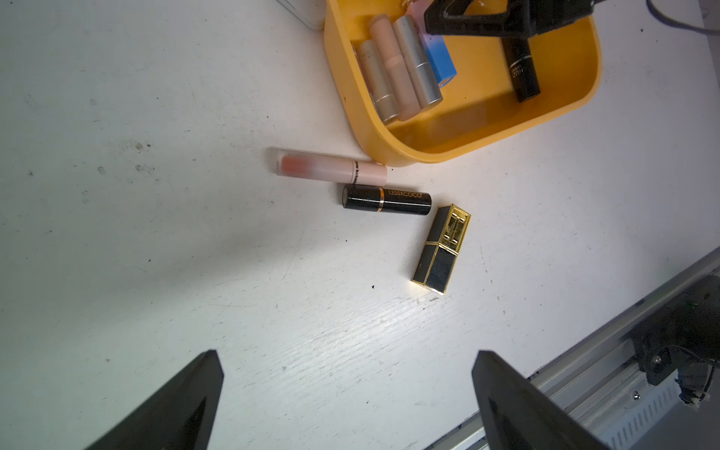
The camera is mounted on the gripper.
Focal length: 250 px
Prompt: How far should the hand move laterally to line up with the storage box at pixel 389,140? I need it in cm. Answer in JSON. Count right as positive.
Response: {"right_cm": 2.3}

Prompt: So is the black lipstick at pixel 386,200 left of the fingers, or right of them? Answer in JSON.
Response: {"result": "right"}

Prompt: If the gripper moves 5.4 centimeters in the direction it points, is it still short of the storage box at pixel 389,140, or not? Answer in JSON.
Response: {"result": true}

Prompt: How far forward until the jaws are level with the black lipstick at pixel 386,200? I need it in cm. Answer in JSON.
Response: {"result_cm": 13.5}

